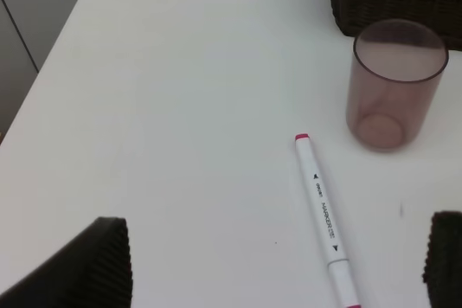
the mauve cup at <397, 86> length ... 0.100m.
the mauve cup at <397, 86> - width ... 0.059m.
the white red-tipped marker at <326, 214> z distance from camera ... 0.361m.
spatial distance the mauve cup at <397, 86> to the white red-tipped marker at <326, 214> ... 0.099m.
